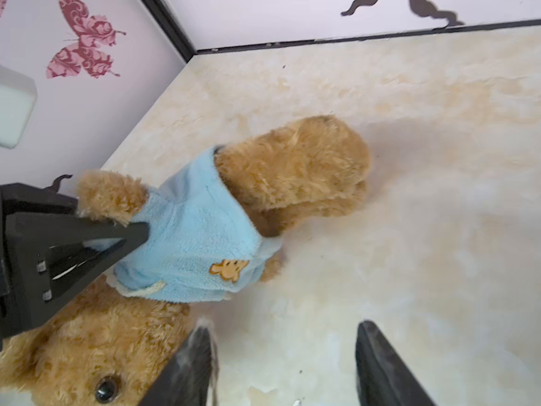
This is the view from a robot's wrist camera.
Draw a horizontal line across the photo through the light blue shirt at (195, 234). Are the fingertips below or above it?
Below

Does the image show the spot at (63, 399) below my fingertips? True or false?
True

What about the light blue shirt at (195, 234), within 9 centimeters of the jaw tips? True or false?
False

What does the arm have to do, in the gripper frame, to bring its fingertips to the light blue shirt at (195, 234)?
Left 6.0 centimeters, down 6.1 centimeters, forward 12.1 centimeters

